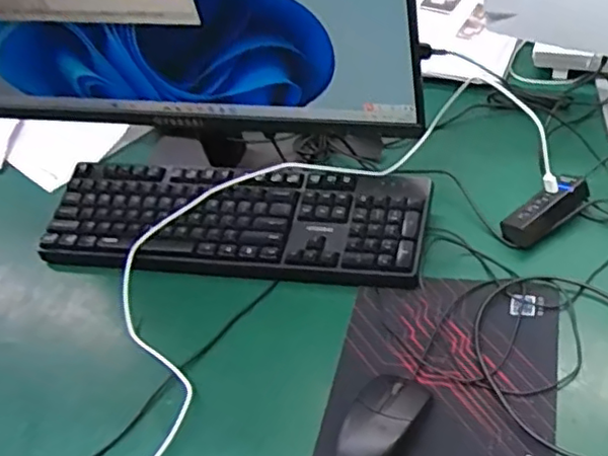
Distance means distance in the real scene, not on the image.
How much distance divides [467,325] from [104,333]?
1.280 ft

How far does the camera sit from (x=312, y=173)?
2.499ft

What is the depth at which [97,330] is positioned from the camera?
73.8 cm

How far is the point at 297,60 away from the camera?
653mm

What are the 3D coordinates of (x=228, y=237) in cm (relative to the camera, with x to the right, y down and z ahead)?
(-7.8, 1.5, 73.8)

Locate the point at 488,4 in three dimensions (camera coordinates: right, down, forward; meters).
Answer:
(0.238, -0.280, 0.811)

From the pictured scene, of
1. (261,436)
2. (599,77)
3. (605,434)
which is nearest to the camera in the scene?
(605,434)

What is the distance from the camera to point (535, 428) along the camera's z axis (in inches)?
20.04

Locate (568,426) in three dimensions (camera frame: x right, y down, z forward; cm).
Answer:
(23.4, 17.5, 50.3)

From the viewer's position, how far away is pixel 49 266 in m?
0.824

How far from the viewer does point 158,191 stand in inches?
31.92

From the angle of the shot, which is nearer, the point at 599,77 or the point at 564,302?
the point at 564,302

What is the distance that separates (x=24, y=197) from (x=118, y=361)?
35.0cm

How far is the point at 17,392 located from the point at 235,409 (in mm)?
242

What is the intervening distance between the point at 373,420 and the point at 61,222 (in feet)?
1.574

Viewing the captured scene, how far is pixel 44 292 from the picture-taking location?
0.802 m

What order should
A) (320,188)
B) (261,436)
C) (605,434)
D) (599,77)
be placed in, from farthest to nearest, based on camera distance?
(599,77), (320,188), (261,436), (605,434)

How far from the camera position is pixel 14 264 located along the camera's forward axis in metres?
0.840

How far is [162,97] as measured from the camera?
0.748 m

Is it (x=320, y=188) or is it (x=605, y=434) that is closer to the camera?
(x=605, y=434)

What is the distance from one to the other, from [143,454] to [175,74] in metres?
0.382

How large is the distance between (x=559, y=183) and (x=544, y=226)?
0.177ft

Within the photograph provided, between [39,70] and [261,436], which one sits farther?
[39,70]
